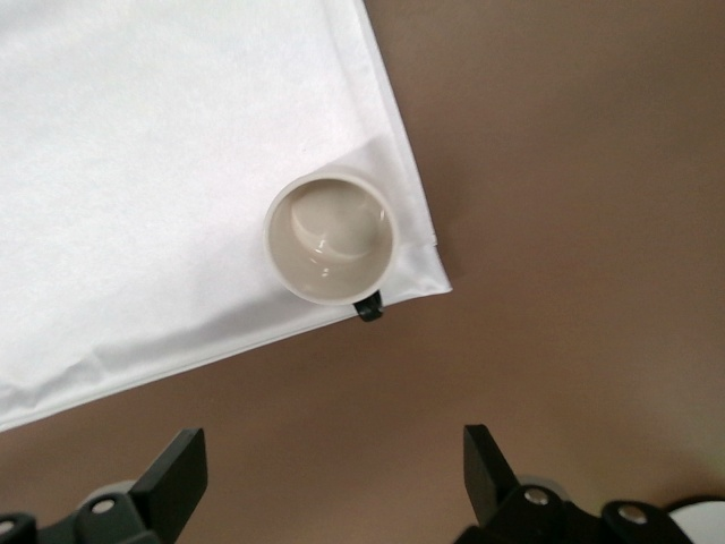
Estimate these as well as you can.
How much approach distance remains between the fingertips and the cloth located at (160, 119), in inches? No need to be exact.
About 9 in.
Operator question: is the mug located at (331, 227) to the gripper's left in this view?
Yes.
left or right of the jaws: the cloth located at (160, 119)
Left.
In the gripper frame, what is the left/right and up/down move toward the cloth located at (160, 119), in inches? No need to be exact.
6 in to the left, 6 in up.
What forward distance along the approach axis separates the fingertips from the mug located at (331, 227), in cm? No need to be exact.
About 23 cm.
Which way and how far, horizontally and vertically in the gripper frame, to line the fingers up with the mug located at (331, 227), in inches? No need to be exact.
1 in to the left, 3 in up.
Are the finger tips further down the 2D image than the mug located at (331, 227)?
Yes.
